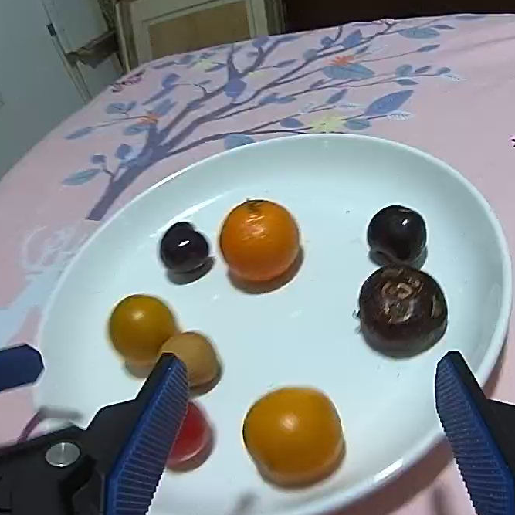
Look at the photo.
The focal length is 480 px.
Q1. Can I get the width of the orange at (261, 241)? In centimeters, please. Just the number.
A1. 4.4

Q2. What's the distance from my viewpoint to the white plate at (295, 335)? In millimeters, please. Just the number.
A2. 238

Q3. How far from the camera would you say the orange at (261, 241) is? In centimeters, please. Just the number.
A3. 25.0

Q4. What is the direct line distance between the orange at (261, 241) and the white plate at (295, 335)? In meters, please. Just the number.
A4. 0.053

